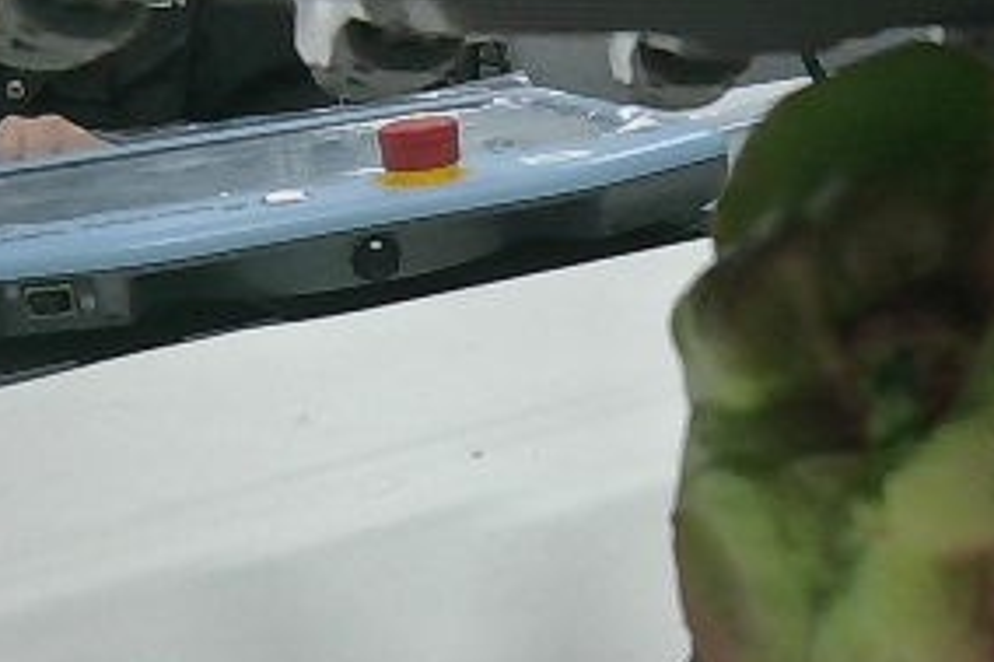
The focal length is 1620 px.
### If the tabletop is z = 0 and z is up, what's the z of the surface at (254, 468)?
0.0 centimeters.

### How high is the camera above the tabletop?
13.0 centimeters.

